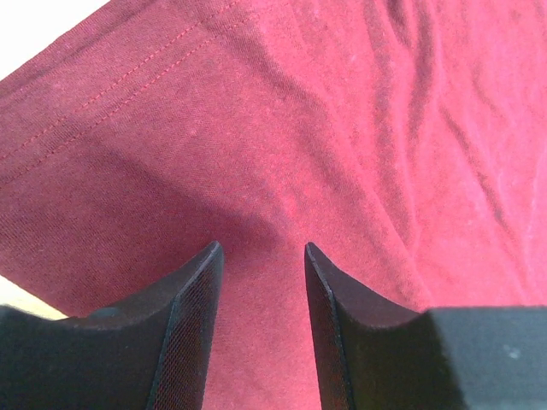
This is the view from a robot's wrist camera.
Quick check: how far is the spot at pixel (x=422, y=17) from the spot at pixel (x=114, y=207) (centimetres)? Around 18.0 centimetres.
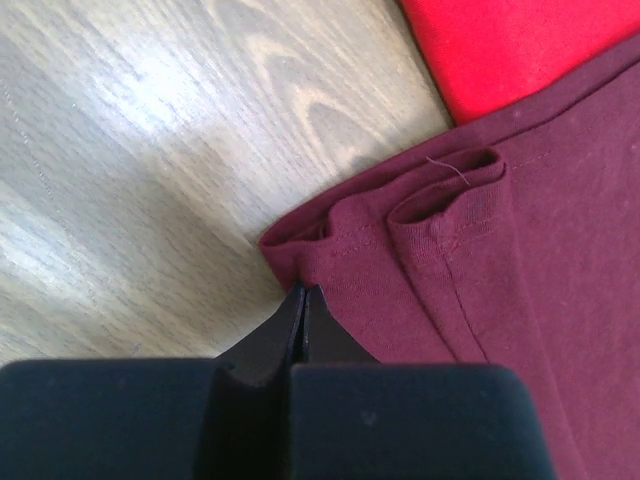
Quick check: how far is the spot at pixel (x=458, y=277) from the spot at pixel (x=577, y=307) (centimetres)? Around 9.0 centimetres.
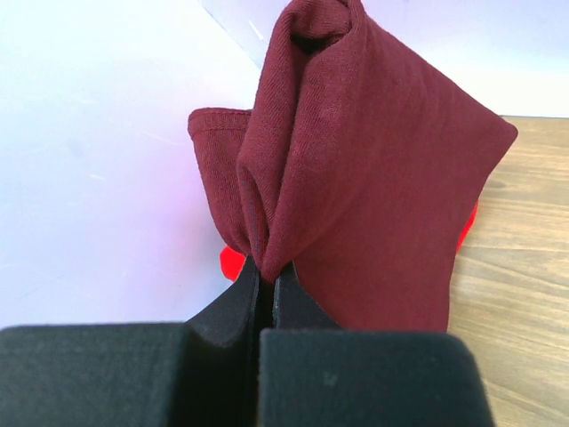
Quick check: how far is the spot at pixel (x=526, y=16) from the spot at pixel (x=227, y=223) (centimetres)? Around 29.8 centimetres.
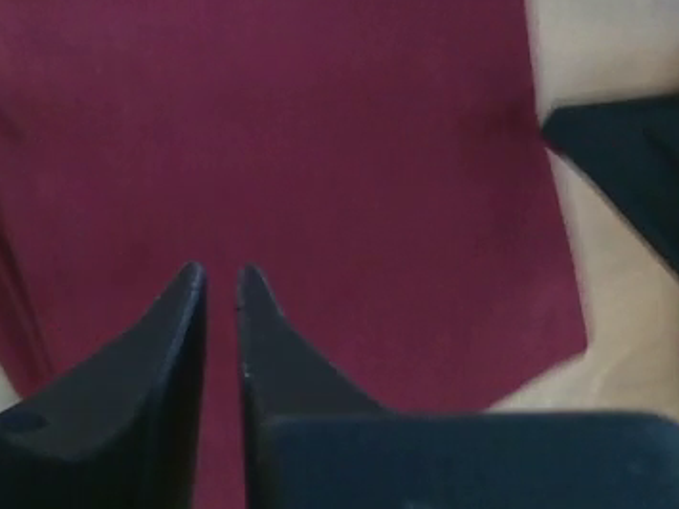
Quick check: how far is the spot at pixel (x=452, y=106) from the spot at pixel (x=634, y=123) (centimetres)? Around 10.3 centimetres.
